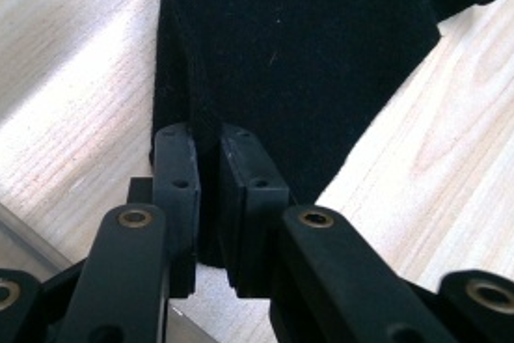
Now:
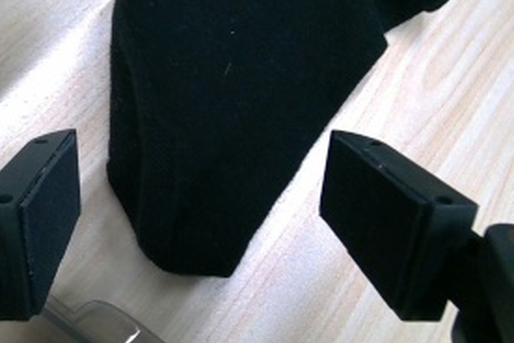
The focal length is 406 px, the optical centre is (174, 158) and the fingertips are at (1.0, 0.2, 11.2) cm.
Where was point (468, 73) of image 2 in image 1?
out of view
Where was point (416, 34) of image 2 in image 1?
[467, 26]
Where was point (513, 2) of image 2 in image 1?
out of view
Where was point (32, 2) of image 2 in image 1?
out of view
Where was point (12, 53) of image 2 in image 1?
[58, 36]
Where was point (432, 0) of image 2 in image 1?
out of view
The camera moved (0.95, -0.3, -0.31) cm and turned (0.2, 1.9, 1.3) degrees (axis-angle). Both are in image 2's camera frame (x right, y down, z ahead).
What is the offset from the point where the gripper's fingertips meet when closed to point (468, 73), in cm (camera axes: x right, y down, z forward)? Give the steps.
Match in image 1: out of view, so can't triangulate
Estimated depth ≈ 17.0 cm
Right of the camera = (x − centre x) × depth / focal length = (468 − 174) × 17.0 / 406 = 12.3 cm
Down from the camera = (y − centre y) × depth / focal length = (73 − 158) × 17.0 / 406 = -3.6 cm
Offset = (right, down, depth) − fingertips = (12.3, -3.6, 17.0) − (1.0, 0.2, 11.2) = (11.3, -3.8, 5.8) cm
Is that point where the fingertips would close? no
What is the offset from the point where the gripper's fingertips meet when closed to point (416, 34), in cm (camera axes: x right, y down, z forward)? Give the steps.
Match in image 1: (467, 26)
Lens distortion: small
Corrected for the turn = (467, 26) rotated by (-0.2, -1.9, -1.3) degrees = (444, 24)
Parallax in x = 444 − 416 = 28 px
Pixels from centre = 444 − 174 = 270 px
Depth = (focal length × move right − pixels from centre × move ahead) / parallax = (406 × 0.95 − 270 × (-0.31)) / 28 = (385.7 − (-83.7)) / 28 = 469.4 / 28 = 16.8 cm
Right of the camera = (x − centre x) × depth / focal length = (416 − 174) × 16.8 / 406 = 10.0 cm
Down from the camera = (y − centre y) × depth / focal length = (34 − 158) × 16.8 / 406 = -5.1 cm
Offset = (right, down, depth) − fingertips = (10.0, -5.1, 16.8) − (1.0, 0.2, 11.2) = (9.0, -5.3, 5.6) cm
Is that point where the fingertips would close? no
